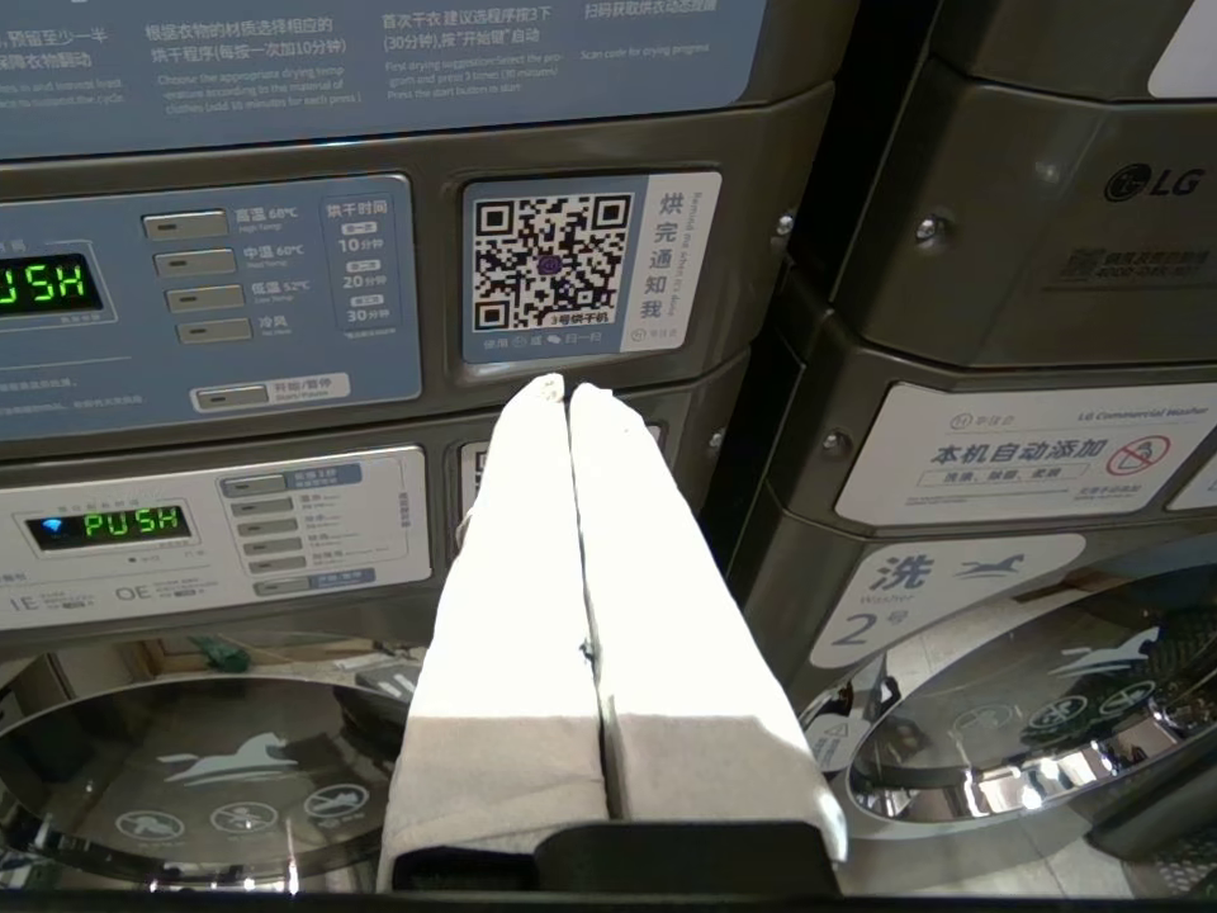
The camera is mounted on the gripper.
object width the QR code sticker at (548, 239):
63 millimetres
